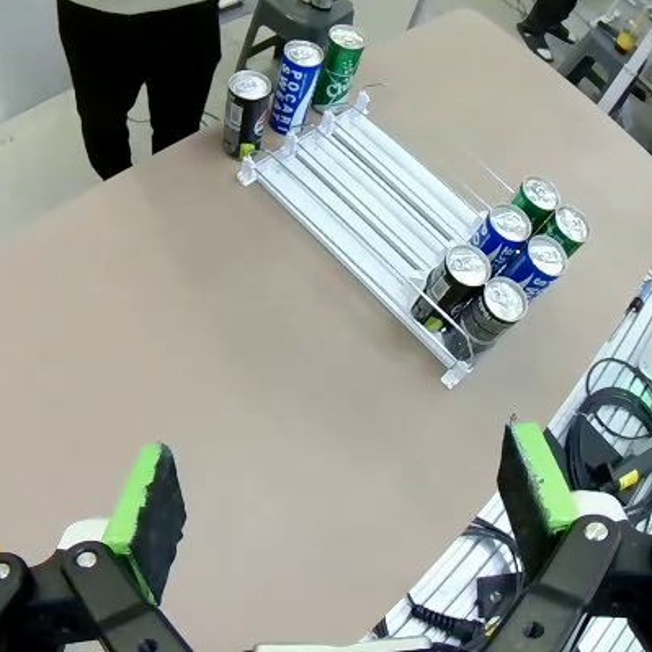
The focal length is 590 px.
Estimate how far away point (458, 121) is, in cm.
90.9
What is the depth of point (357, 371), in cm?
65.8
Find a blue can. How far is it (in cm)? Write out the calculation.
Position in the image: (505, 227)
Edge pixels: (483, 252), (523, 213)
Apparent span = sqrt((523 - 483)^2 + (252 - 213)^2) = 56 px
Real span ≈ 6.3 cm
Depth = focal length * real span / apparent span = 590 * 6.3 / 56 = 66.4 cm
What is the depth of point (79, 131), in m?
1.885
